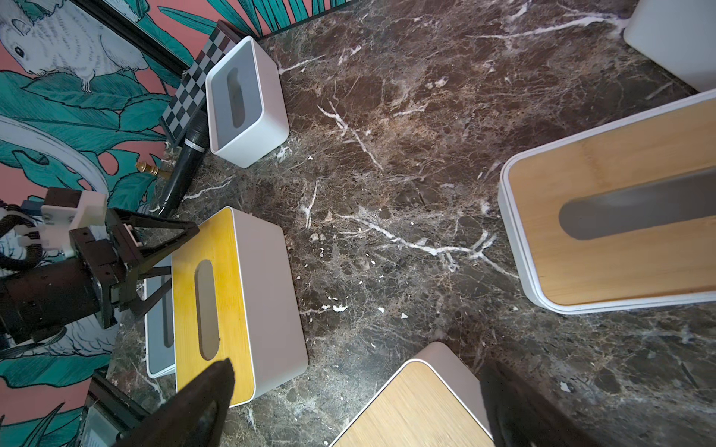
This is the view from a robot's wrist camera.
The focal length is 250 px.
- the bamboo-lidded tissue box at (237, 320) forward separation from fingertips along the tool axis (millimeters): 139
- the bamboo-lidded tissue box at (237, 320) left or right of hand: left
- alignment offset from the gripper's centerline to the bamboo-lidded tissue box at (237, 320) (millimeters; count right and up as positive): [-129, -116]
